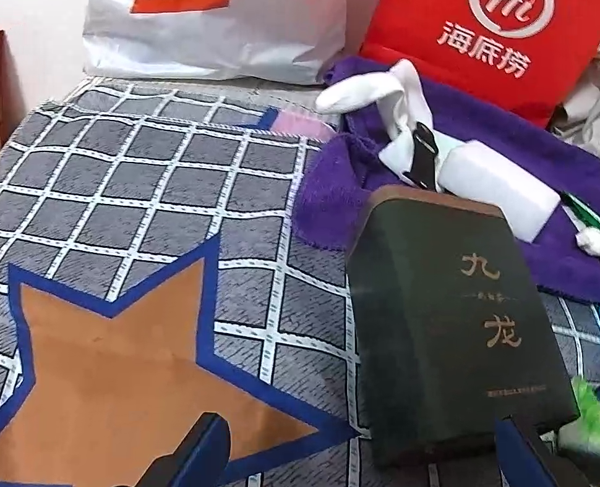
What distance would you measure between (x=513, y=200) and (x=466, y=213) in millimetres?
71

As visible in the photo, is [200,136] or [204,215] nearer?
[204,215]

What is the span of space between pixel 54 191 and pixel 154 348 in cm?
14.2

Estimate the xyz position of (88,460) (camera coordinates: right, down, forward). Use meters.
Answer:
(-0.096, 0.085, 0.125)

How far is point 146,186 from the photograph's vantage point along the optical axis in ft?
0.757

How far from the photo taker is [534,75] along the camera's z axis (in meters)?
0.320

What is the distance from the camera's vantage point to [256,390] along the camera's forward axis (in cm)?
15.8

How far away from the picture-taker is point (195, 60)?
0.981ft

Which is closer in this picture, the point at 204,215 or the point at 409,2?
the point at 204,215

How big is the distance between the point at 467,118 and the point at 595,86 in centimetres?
19.3

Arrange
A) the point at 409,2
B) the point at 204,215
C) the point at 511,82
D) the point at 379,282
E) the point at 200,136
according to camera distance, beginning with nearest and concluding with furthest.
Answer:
the point at 379,282 → the point at 204,215 → the point at 200,136 → the point at 409,2 → the point at 511,82

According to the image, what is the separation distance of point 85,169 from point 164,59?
0.429ft

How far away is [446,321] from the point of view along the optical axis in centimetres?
13.0

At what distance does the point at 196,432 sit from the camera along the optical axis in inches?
3.65

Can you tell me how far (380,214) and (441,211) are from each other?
30mm

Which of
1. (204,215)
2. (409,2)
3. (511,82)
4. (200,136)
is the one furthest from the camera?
(511,82)

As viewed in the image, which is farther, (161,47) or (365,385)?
(161,47)

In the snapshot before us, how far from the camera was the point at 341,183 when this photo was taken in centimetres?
20.8

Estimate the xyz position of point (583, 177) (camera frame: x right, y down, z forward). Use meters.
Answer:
(0.326, -0.096, 0.356)

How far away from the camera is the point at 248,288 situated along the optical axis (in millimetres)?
189

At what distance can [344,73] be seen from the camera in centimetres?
30.7

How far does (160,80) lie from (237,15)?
0.097 m

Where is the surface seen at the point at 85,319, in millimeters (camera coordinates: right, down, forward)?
(-109, 32, 166)
